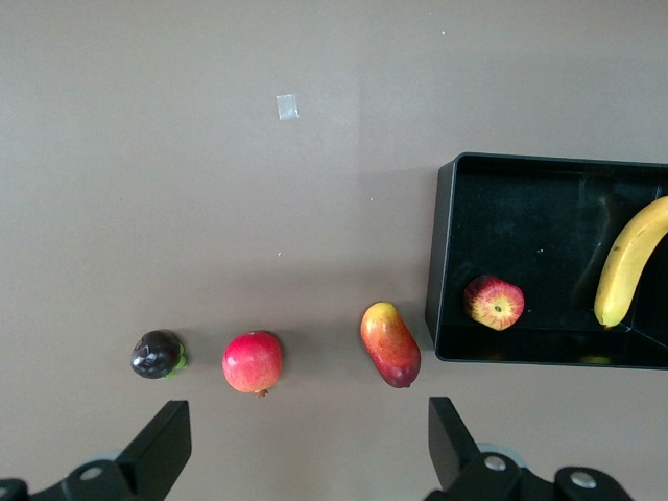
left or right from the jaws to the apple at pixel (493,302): right
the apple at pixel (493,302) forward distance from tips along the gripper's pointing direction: 33.9cm
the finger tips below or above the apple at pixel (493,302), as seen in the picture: below
